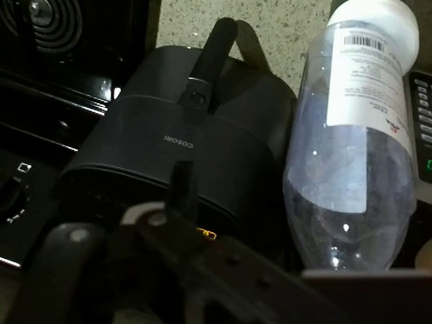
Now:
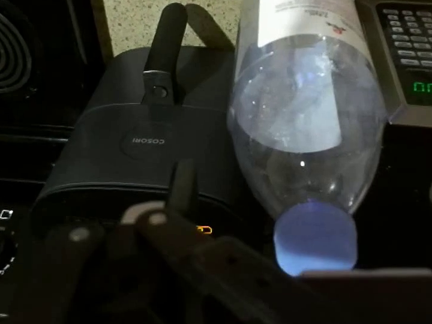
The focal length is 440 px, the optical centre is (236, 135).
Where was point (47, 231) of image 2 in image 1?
[67, 198]
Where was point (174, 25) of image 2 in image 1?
[225, 40]
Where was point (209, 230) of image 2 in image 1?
[213, 236]
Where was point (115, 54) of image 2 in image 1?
[158, 45]
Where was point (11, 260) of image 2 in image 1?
[20, 212]
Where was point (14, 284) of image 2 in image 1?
[20, 235]
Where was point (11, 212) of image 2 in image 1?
[29, 167]
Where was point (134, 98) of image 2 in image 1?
[171, 95]
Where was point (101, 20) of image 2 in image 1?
[154, 10]
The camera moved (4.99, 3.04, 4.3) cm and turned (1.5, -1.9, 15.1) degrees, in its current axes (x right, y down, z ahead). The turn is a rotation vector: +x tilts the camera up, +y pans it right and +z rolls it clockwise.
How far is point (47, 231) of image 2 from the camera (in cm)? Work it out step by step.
In image 1: (67, 198)
Lens distortion: small
Corrected for the turn = (67, 198) rotated by (-1.5, 1.9, -15.1) degrees = (106, 249)
Parallax in x = 106 - 47 = 59 px
Pixels from centre = 106 - 236 = -130 px
Depth = (focal length * move right - pixels from centre * move ahead) / parallax = (440 * 4.99 - (-130) * 4.3) / 59 = (2195.6 - (-559)) / 59 = 2754.6 / 59 = 46.7 cm
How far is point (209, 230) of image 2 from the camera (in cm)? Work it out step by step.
In image 1: (213, 236)
Lens distortion: small
Corrected for the turn = (213, 236) rotated by (-1.5, 1.9, -15.1) degrees = (256, 249)
Parallax in x = 256 - 209 = 47 px
Pixels from centre = 256 - 236 = 20 px
Depth = (focal length * move right - pixels from centre * move ahead) / parallax = (440 * 4.99 - 20 * 4.3) / 47 = (2195.6 - 86) / 47 = 2109.6 / 47 = 44.9 cm
